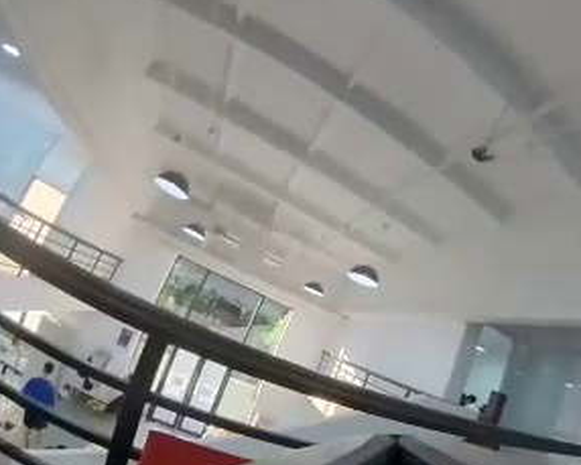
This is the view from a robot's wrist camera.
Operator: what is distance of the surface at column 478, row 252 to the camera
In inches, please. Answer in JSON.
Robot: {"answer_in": 159.6}
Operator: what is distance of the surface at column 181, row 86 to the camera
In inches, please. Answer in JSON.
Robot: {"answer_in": 194.8}
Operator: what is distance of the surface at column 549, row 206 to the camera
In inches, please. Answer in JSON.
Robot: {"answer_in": 121.9}
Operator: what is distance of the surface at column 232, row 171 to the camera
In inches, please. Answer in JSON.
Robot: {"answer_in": 249.4}
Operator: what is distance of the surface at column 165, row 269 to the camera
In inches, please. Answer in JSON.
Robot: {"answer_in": 311.9}
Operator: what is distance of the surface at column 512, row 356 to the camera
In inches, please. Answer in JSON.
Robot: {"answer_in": 161.8}
